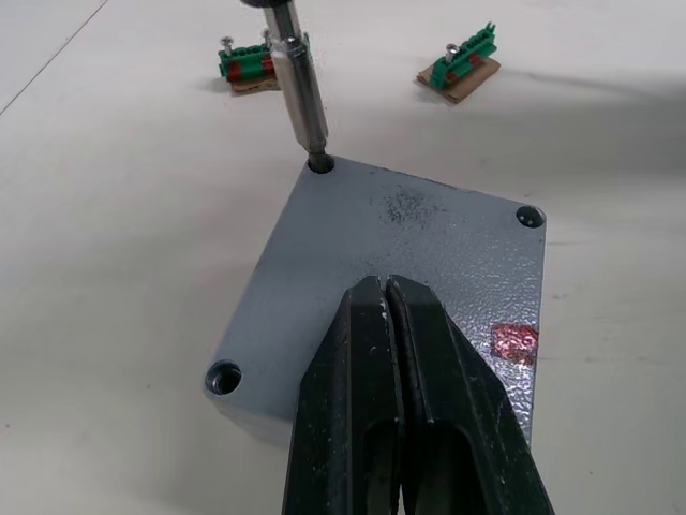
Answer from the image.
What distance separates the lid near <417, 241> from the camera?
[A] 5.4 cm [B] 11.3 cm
[B] 11.3 cm
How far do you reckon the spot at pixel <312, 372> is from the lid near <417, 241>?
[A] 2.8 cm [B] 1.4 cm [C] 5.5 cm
[C] 5.5 cm
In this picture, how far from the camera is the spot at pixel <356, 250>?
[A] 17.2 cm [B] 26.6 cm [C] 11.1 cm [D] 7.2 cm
[C] 11.1 cm
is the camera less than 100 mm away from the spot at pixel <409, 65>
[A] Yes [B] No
[B] No
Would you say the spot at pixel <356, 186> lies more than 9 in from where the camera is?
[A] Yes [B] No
[B] No
